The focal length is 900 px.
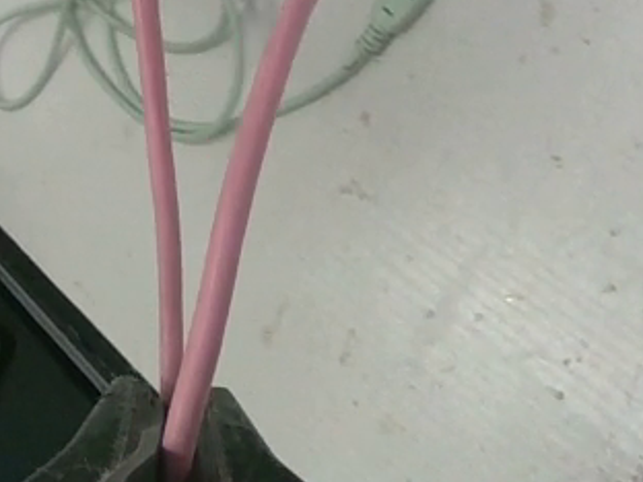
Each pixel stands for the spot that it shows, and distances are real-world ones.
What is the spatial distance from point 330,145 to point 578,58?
9.3 centimetres

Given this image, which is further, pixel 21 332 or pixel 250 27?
pixel 21 332

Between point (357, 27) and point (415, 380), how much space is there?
129mm

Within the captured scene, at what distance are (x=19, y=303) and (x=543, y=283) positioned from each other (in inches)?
10.87

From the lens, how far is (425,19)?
1.055ft

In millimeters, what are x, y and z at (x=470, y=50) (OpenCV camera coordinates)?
(48, -63, 312)

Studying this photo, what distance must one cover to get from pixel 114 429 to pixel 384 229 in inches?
8.89

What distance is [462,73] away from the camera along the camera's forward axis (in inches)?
12.36

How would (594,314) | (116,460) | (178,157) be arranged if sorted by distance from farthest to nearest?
(178,157) → (594,314) → (116,460)

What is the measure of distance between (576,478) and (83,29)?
0.962ft

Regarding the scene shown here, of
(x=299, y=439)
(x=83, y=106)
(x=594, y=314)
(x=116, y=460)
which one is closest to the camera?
(x=116, y=460)

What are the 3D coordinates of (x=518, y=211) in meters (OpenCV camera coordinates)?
(0.062, -0.009, 0.302)

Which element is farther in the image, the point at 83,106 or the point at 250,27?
the point at 83,106

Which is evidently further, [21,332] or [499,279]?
[21,332]

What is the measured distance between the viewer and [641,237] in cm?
28.1

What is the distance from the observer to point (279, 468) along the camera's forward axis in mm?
101

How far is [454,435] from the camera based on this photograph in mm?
313

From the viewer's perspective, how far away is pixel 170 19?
391mm

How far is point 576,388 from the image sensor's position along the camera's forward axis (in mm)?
291

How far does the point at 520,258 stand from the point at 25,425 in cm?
27.3

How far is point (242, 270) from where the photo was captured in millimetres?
367

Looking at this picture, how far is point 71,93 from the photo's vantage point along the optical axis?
42.9cm

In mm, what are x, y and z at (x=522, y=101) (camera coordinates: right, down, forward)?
(63, -44, 302)
